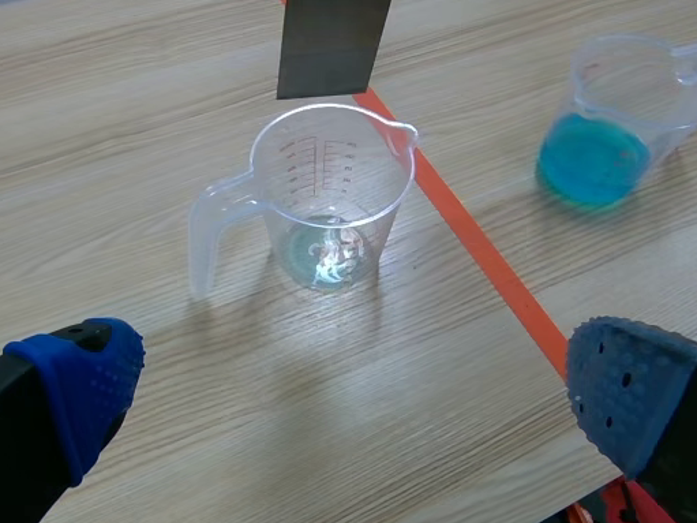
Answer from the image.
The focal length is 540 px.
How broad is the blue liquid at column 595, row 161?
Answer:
2.8 inches
